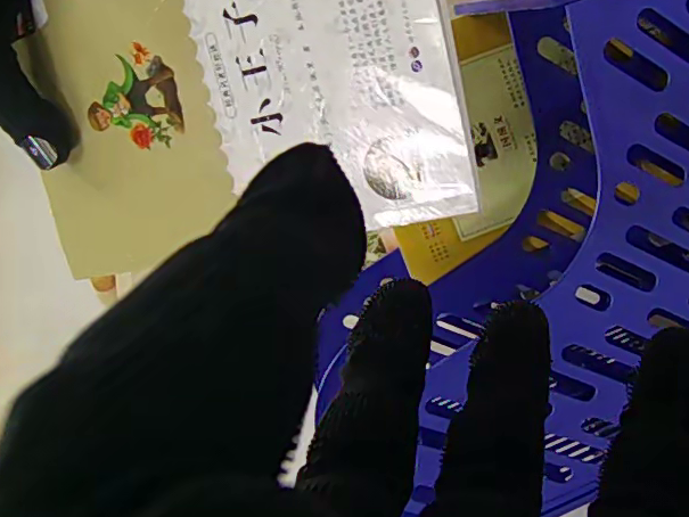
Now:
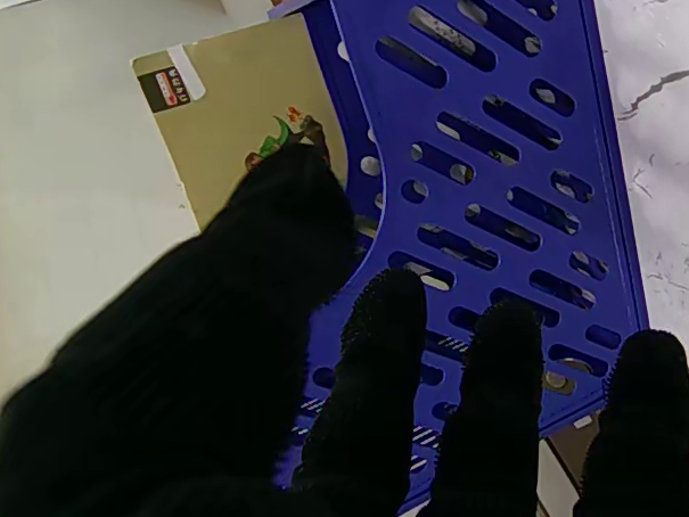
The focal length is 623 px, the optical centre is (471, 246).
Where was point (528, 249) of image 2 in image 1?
out of view
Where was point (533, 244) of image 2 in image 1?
out of view
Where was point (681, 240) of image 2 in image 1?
out of view
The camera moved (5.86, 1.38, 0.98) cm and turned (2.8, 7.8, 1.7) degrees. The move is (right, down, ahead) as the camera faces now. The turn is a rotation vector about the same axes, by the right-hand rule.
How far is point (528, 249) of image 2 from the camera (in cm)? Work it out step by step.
Same point in image 1: out of view, so can't triangulate
Depth ≈ 31.9 cm
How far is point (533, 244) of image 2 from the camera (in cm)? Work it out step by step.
Same point in image 1: out of view, so can't triangulate
Depth ≈ 32.4 cm
